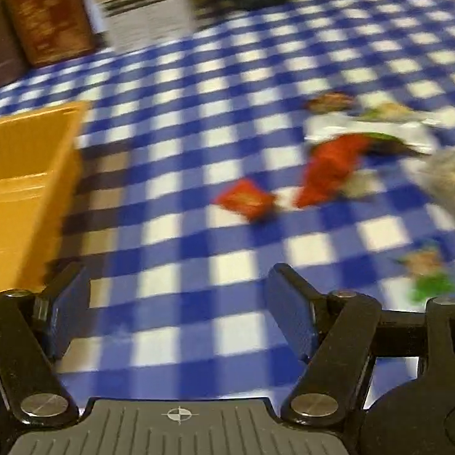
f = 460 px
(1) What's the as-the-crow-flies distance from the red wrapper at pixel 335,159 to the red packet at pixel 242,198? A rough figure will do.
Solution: approx. 0.08 m
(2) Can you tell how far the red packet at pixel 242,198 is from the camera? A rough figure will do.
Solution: approx. 0.35 m
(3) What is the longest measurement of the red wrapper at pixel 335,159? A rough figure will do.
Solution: approx. 0.07 m
